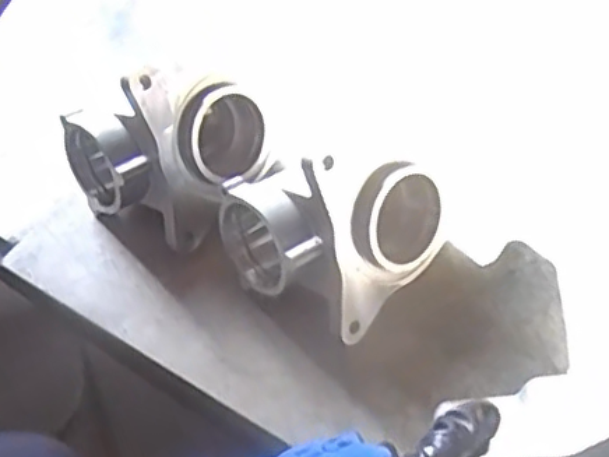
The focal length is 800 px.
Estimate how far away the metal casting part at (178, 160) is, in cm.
58.6
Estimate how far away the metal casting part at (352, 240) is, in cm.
53.2
